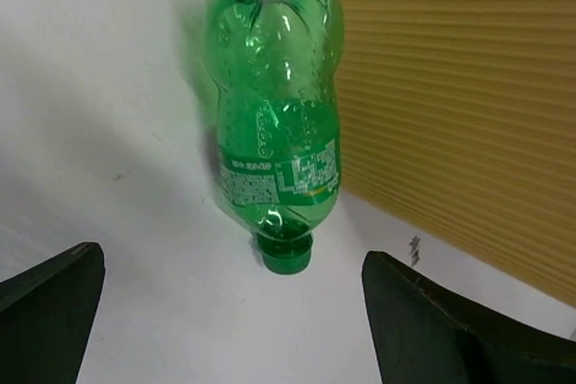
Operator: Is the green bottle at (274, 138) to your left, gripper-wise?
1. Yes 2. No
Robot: 2
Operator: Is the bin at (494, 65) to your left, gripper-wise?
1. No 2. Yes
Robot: 1
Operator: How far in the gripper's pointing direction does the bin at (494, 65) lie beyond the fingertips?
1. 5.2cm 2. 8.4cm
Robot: 2
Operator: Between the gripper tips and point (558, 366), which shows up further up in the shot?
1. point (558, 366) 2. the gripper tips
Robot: 2
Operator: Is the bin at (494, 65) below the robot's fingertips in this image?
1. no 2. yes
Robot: 1
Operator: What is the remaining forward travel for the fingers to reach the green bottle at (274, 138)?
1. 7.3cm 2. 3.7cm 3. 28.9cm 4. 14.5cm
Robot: 1
